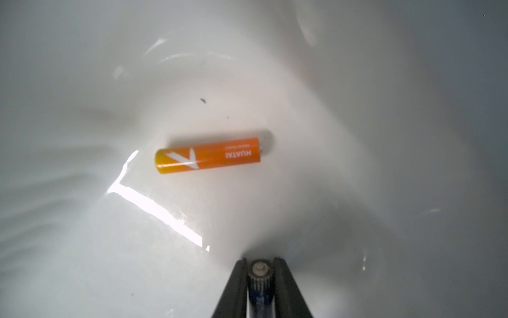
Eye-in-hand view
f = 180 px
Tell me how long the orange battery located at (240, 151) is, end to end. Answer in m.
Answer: ~0.043 m.
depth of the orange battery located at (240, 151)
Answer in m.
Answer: ~0.073 m.
